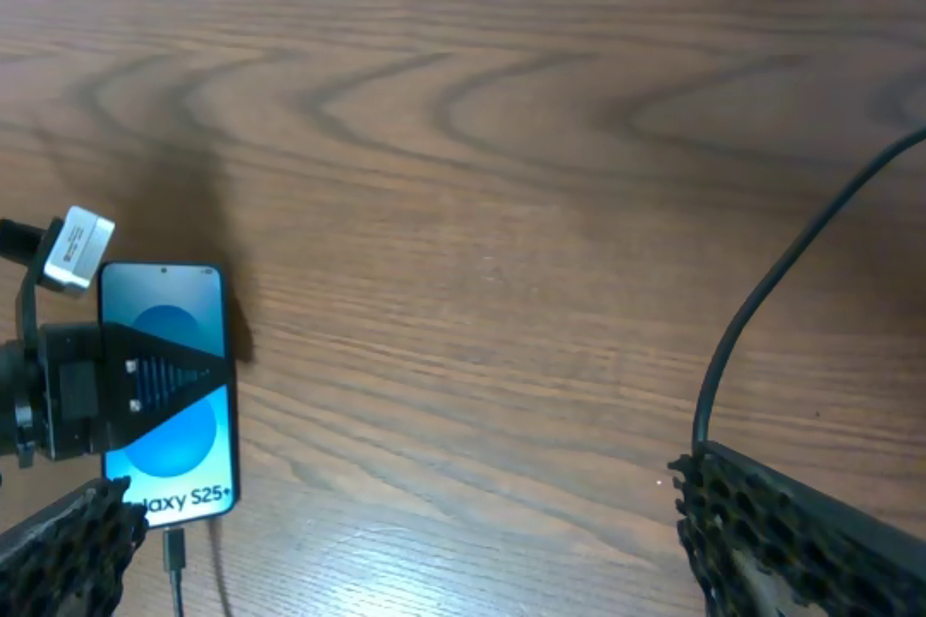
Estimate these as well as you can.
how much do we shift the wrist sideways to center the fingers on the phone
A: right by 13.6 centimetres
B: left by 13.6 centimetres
B
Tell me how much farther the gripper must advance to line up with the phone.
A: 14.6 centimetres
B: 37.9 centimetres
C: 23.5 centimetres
C
